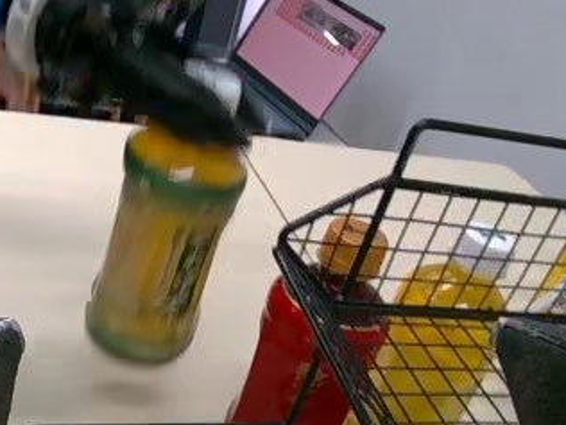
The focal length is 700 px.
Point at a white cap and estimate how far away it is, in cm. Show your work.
Pixel: (486, 244)
Opposite edges: (458, 239), (505, 260)
Size in the image = √((505 − 458)² + (260 − 239)²) = 51 px
Physical size ≈ 2.4 cm
Depth = focal length × physical size / size in the image = 700 × 2.4 / 51 = 32.9 cm
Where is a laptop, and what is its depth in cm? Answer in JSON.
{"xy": [307, 40], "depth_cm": 126.1}
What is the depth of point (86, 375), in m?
0.413
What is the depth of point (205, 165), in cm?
32.5
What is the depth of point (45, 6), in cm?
29.3
